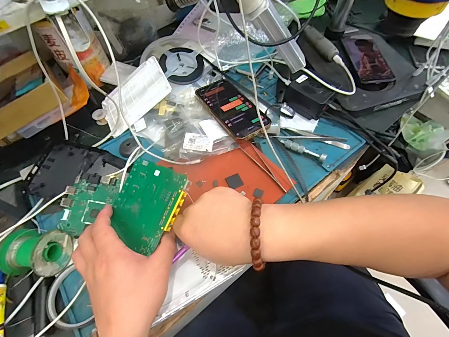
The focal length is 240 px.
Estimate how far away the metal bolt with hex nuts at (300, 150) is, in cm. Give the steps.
Edge pixels: (280, 141), (325, 159)
Actual size ≈ 8.9 cm
Size in the image = √((325 - 280)² + (159 - 141)²) = 48 px
Depth = focal length × actual size / size in the image = 240 × 8.9 / 48 = 44.5 cm
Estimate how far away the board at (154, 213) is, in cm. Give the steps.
Edge pixels: (170, 168), (131, 249)
Actual size ≈ 12.9 cm
Size in the image = √((170 - 131)² + (249 - 168)²) = 90 px
Depth = focal length × actual size / size in the image = 240 × 12.9 / 90 = 34.4 cm
